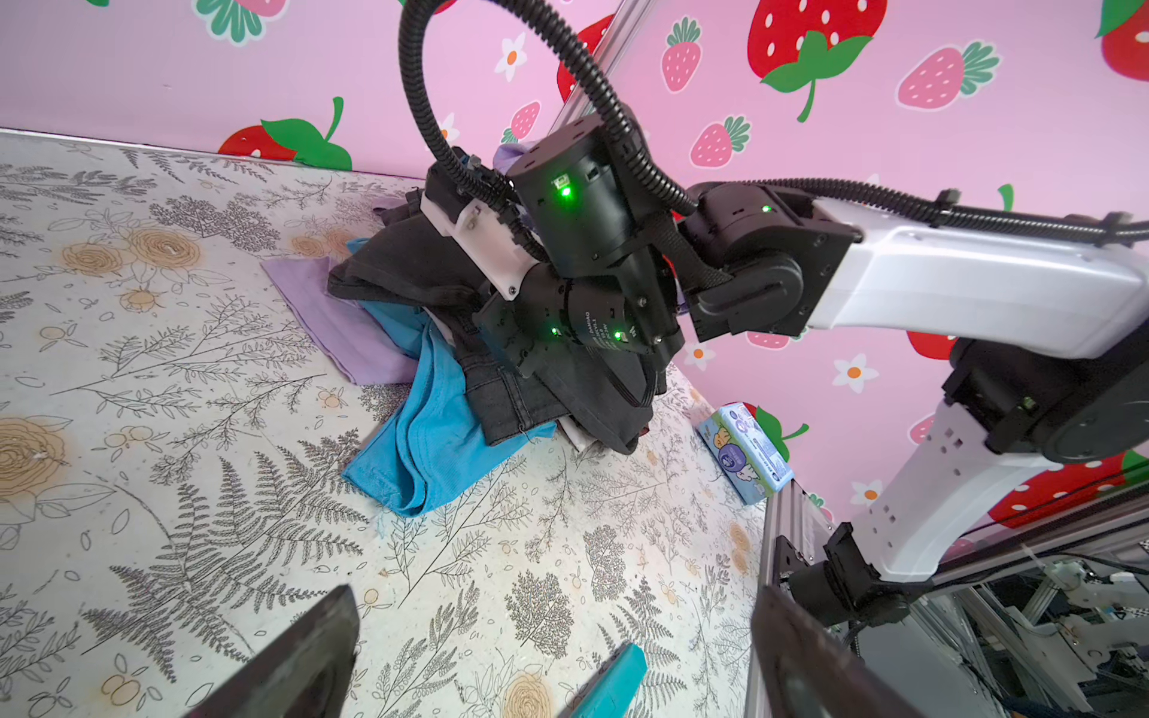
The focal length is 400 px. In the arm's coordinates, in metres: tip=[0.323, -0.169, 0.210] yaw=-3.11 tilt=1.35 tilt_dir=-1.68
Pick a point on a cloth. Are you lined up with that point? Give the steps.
Cloth: at (398, 267)
Going straight down, the gripper lands: below the image
Offset right in the image ≈ -0.081 m
Offset up in the image ≈ 0.293 m
Image right, in the arm's axes = (cos(yaw), sin(yaw)) = (cos(-3.11), sin(-3.11)) = (-1.000, -0.032)
Image up, in the arm's axes = (-sin(yaw), cos(yaw)) = (0.032, -1.000)
Move = offset right × image right + offset up × image up = -0.081 × (-1.000, -0.032) + 0.293 × (0.032, -1.000) = (0.090, -0.290) m
Target = tip + move = (0.323, -0.169) + (0.090, -0.290) = (0.413, -0.459) m
Distance to move = √(0.090² + (-0.290)²) = 0.304 m
Lined up (within 0.02 m)? 0.304 ≥ 0.02, so no
